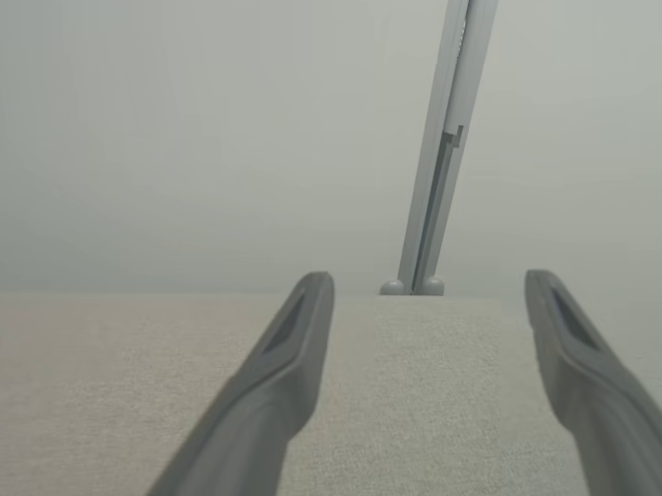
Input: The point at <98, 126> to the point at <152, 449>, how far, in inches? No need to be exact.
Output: 18 inches
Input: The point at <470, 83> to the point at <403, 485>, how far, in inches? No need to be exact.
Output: 23 inches
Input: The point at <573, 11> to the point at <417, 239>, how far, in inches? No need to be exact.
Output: 16 inches
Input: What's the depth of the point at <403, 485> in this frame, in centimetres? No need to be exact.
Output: 25 centimetres
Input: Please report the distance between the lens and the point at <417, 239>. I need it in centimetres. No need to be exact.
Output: 76 centimetres
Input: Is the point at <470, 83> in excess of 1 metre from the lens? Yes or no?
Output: no
